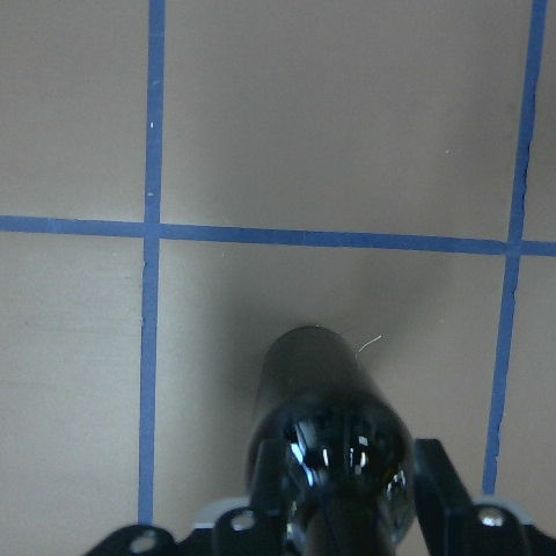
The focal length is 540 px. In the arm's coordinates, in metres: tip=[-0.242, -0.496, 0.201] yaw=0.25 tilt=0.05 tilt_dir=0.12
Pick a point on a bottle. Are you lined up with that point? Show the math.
Bottle: pixel (323, 430)
Where the gripper would land: (339, 431)
Error right in the picture ~ -0.005 m
Error up in the picture ~ -0.001 m
Picture right, in the arm's axes = (cos(yaw), sin(yaw)) = (cos(0.25), sin(0.25)) = (0.969, 0.247)
Picture up, in the arm's axes = (-sin(yaw), cos(yaw)) = (-0.247, 0.969)
Move = error right * picture right + error up * picture up = -0.005 * (0.969, 0.247) + (-0.001) * (-0.247, 0.969) = (-0.005, -0.002) m
Target = tip + move = (-0.242, -0.496) + (-0.005, -0.002) = (-0.247, -0.498) m
Distance to move = sqrt((-0.005)**2 + (-0.002)**2) = 0.005 m
Lined up (within 0.02 m)? 0.005 < 0.02, so yes
